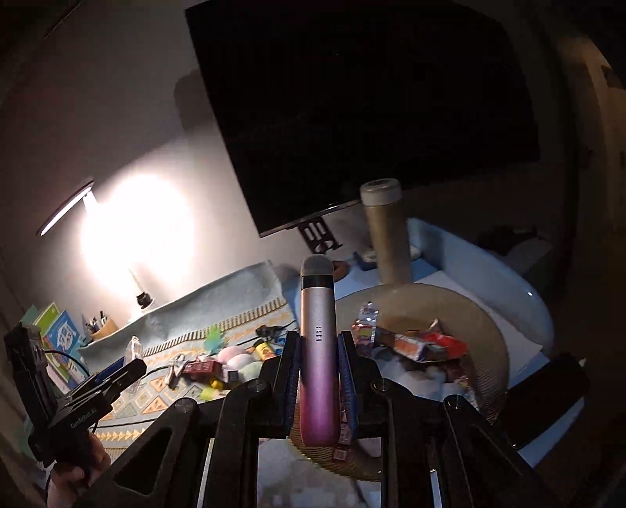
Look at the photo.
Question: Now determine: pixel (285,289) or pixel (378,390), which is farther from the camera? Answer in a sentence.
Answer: Between pixel (285,289) and pixel (378,390), the object deeper in the scene is pixel (285,289).

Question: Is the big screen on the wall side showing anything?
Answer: No, the big screen is dark and looks switched off.

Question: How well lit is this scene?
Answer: It is mostly dim, with a bright glare on the wall at the left from a lamp.

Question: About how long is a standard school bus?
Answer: A full-size school bus is usually about 11 to 12 metres long, or roughly 35 to 40 feet.

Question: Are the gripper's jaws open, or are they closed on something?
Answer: The jaws are closed around a slim object that fades from silver-pink to purple.

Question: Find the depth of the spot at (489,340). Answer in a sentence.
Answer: The camera's distance to the spot at (489,340) comes out to 8.8 inches.

